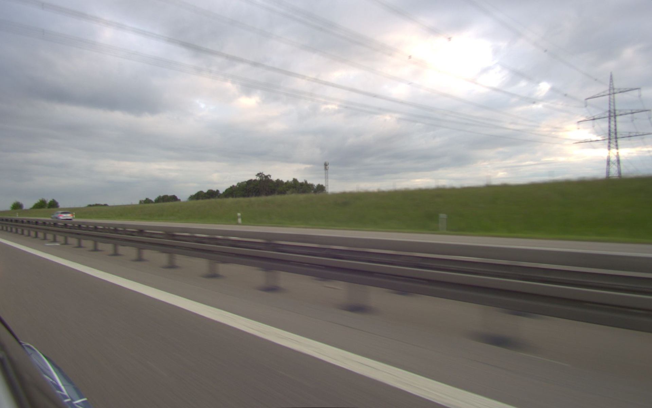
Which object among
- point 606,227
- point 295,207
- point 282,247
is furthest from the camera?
point 295,207

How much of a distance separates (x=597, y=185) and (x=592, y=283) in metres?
25.2

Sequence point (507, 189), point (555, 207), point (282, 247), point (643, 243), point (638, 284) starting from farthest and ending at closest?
point (507, 189) > point (555, 207) > point (643, 243) > point (282, 247) > point (638, 284)

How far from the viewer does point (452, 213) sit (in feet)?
79.5

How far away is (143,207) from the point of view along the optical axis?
2523 inches

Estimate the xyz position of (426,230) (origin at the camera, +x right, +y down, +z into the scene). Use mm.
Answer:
(7098, 1813, 22807)

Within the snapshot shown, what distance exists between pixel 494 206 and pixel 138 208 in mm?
60868

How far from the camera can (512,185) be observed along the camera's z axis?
99.9 ft

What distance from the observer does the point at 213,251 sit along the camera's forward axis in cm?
1387

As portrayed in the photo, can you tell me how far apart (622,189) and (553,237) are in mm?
10405

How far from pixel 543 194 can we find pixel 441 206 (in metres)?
6.85

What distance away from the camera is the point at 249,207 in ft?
140

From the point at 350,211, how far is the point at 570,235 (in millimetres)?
16482

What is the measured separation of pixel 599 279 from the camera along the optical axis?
4.93 m

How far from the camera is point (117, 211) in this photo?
6870 cm

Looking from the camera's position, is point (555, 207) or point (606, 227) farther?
point (555, 207)

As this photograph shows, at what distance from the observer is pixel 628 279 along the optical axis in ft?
15.5

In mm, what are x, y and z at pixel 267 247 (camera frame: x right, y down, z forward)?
(-1451, 1154, 9159)

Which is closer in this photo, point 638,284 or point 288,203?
point 638,284

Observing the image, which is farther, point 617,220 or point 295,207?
point 295,207

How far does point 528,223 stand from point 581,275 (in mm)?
17300

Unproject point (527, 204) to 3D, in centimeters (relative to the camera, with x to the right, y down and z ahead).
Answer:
(1389, 8, 2281)

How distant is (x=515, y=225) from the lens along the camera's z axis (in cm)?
2037
